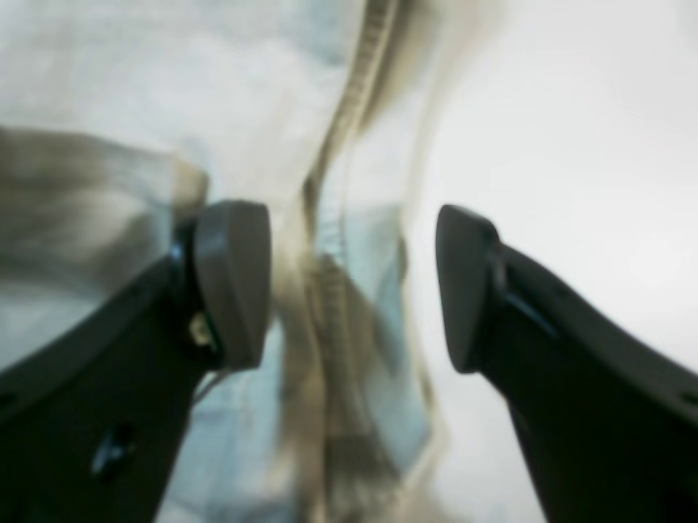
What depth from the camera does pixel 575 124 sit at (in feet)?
0.420

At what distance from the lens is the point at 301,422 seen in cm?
12.2

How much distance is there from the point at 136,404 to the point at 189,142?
75 mm

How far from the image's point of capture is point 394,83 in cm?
12.3

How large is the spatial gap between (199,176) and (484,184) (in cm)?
8.9

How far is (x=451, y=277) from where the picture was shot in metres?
0.097

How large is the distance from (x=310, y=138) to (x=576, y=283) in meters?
0.097

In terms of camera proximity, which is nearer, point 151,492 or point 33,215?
point 151,492

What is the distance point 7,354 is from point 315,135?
4.67 inches

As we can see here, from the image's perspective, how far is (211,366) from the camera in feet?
0.302

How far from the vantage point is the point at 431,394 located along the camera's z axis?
127 mm

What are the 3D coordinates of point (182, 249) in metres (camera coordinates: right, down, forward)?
(-0.034, -0.002, 0.081)

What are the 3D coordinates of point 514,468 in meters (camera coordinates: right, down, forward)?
(0.056, 0.071, 0.135)

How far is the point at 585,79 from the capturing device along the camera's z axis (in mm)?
127

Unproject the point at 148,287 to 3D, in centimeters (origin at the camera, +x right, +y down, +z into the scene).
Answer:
(-4.1, 0.5, 8.1)

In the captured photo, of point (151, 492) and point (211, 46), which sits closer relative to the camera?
point (151, 492)

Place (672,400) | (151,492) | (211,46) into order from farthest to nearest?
(211,46) > (151,492) > (672,400)

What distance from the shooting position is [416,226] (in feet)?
0.396

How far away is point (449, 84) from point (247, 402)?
119mm

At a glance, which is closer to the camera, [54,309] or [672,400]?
[672,400]

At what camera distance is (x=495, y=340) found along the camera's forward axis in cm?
8.4

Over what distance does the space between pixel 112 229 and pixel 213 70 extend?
55mm

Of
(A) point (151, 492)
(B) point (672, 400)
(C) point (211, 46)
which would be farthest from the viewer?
(C) point (211, 46)
